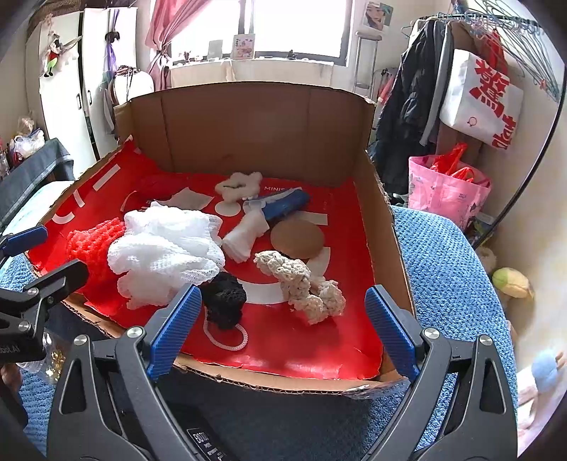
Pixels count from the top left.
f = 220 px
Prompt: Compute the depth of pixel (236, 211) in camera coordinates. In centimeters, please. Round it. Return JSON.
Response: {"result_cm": 26}

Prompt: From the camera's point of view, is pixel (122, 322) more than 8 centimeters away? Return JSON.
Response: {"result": true}

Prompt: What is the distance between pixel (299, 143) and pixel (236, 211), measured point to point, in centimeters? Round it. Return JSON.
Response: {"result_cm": 12}

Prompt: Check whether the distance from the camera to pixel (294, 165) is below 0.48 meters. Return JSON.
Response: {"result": true}

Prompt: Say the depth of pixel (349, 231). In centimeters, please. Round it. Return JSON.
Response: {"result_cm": 23}

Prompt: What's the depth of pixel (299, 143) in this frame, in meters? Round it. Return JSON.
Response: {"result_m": 0.27}

